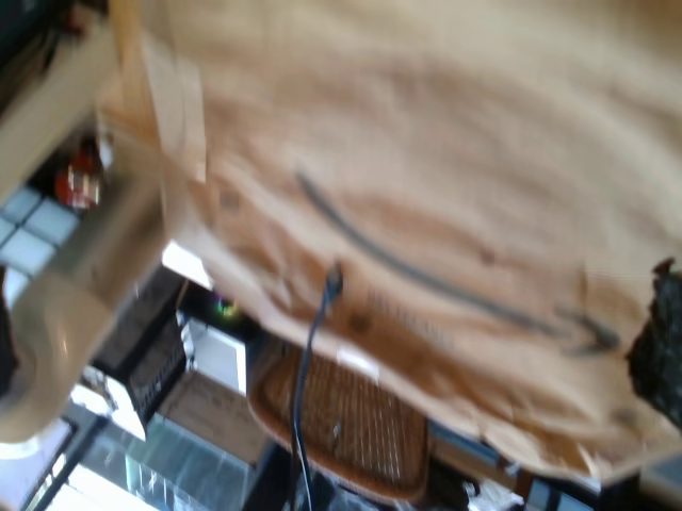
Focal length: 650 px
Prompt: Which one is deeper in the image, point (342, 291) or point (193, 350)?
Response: point (193, 350)

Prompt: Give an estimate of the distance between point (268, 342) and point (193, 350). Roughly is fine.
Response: 29 cm

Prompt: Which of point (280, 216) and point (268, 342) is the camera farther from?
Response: point (268, 342)

